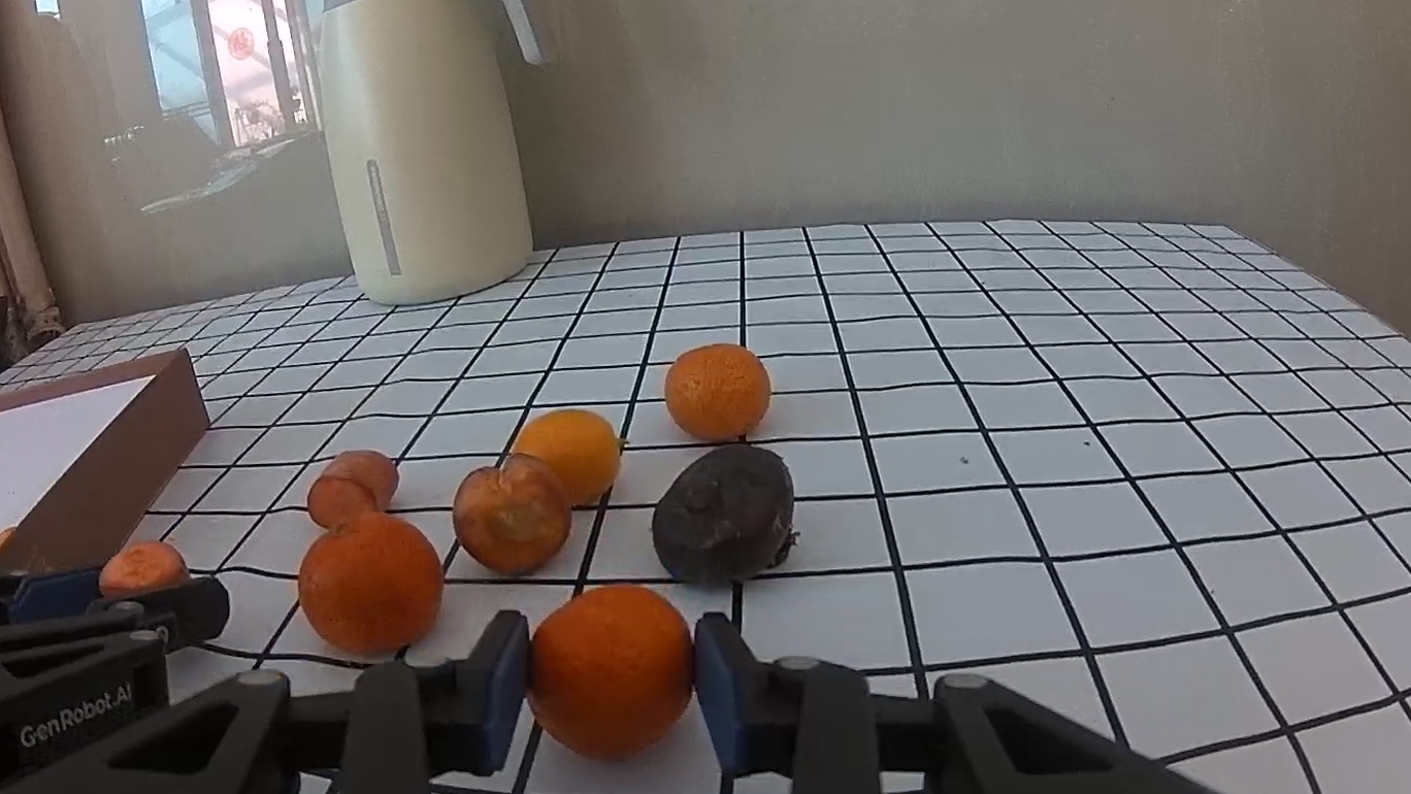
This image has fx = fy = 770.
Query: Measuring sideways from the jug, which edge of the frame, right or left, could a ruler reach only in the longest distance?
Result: Right
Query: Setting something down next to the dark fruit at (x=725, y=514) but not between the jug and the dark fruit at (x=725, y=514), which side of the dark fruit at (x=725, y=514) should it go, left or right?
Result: Right
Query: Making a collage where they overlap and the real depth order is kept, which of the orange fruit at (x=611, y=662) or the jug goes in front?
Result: The orange fruit
